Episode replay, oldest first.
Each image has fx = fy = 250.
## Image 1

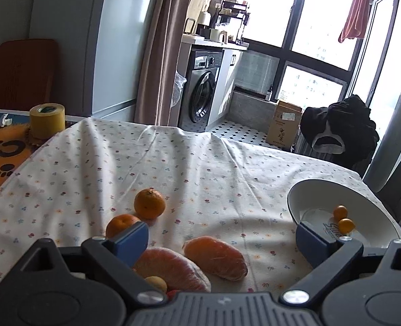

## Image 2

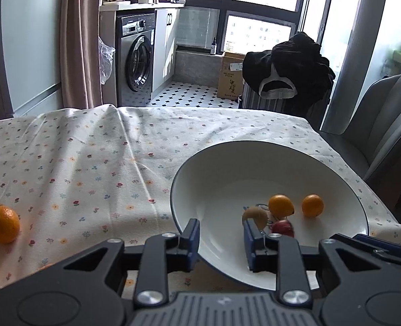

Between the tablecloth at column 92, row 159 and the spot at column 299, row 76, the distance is 99.9 centimeters.
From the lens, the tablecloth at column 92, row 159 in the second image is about 31.7 centimeters away.
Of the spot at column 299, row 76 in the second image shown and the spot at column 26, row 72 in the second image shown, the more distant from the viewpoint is the spot at column 299, row 76 in the second image shown.
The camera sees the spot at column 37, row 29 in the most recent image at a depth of 73.1 centimeters.
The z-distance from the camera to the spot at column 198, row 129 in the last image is 40.7 centimeters.
